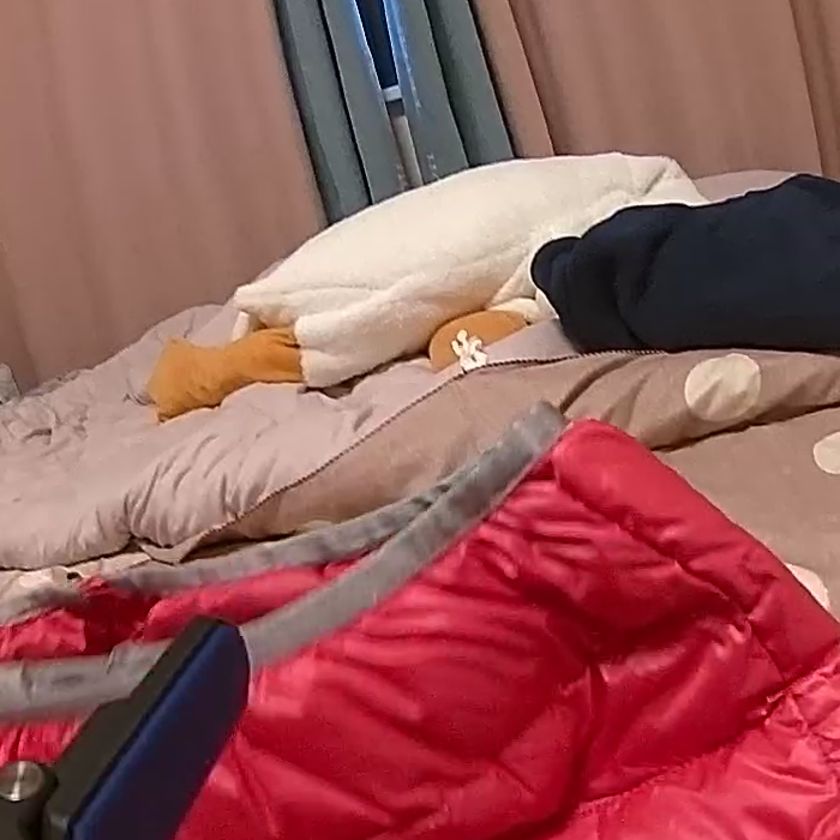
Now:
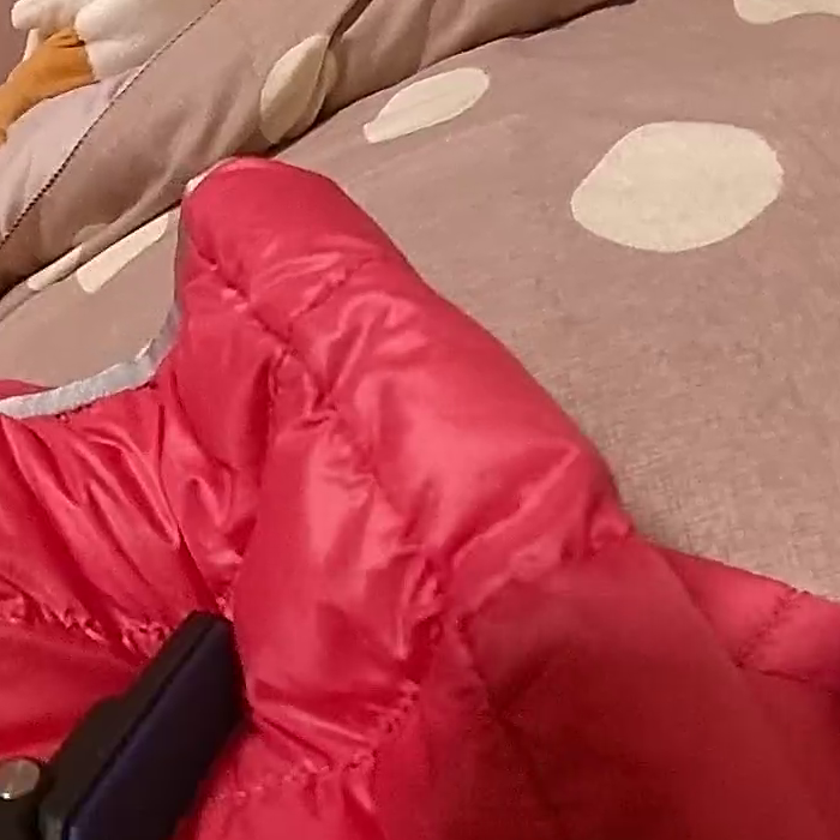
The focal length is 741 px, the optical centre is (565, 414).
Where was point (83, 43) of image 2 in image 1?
[298, 347]
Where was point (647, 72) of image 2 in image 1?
[755, 511]
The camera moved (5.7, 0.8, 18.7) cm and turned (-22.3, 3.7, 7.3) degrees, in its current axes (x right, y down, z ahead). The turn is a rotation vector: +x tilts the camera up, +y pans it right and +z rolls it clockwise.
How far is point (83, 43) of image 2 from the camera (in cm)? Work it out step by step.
Same point in image 1: (298, 347)
Lens distortion: too large to triangulate
Estimated depth ≈ 47.7 cm
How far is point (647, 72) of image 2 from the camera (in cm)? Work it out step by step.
Same point in image 1: (755, 511)
Lens distortion: too large to triangulate
Estimated depth ≈ 29.1 cm
